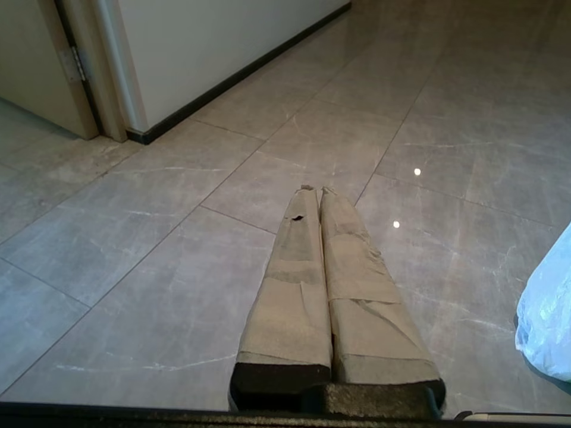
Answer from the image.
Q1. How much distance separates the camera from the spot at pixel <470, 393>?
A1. 0.754m.

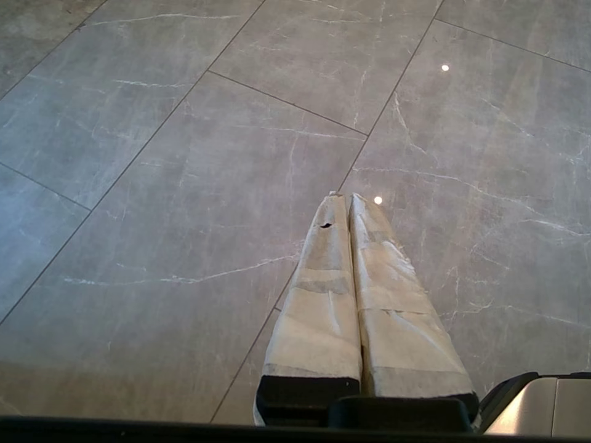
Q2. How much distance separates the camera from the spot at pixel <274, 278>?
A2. 0.727m.

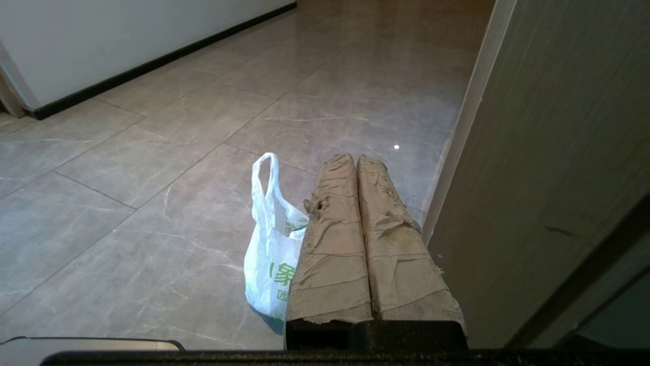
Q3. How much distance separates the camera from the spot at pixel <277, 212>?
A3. 0.719m.

